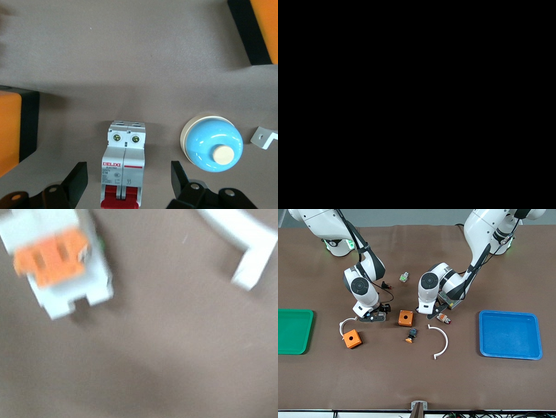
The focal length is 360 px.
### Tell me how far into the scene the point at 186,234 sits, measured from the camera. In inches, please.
7.1 inches.

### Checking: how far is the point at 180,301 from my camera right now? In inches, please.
I'd estimate 7.4 inches.

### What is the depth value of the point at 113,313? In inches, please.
Roughly 7.6 inches from the viewpoint.

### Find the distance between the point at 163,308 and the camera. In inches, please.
Around 7.4 inches.

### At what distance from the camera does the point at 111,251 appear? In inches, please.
The depth is 7.4 inches.

